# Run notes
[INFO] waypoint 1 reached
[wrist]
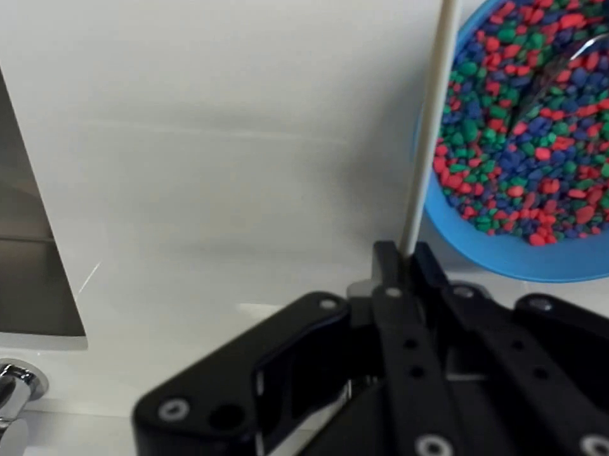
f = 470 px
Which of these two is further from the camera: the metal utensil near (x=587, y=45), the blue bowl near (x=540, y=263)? The blue bowl.
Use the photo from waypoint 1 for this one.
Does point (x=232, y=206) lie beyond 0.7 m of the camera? No.
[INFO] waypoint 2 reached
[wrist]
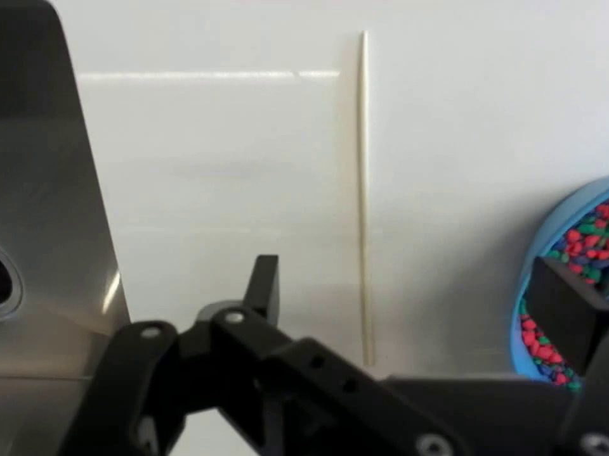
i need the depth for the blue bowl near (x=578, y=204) Roughly 0.220 m.
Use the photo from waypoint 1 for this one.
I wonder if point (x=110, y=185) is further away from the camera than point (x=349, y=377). Yes.
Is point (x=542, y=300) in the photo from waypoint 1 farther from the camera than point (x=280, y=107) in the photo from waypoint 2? No.
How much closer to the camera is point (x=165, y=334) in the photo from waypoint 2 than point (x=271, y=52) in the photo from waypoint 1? 0.154 m.
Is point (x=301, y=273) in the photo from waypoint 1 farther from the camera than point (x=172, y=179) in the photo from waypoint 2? Yes.
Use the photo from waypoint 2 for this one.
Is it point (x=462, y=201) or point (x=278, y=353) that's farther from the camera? Point (x=462, y=201).
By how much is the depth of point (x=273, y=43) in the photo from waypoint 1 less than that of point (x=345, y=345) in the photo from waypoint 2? 0.062 m.
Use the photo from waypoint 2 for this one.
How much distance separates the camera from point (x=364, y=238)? Roughly 0.287 m.
